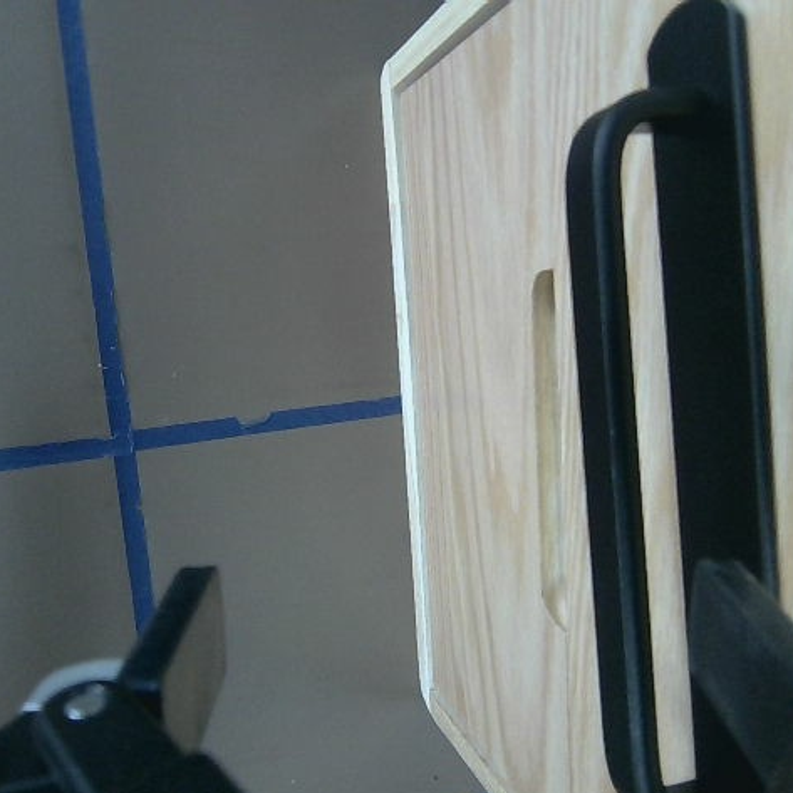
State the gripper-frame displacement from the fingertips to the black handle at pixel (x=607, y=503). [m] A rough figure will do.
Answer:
right by 0.03 m, up by 0.01 m, forward by 0.02 m
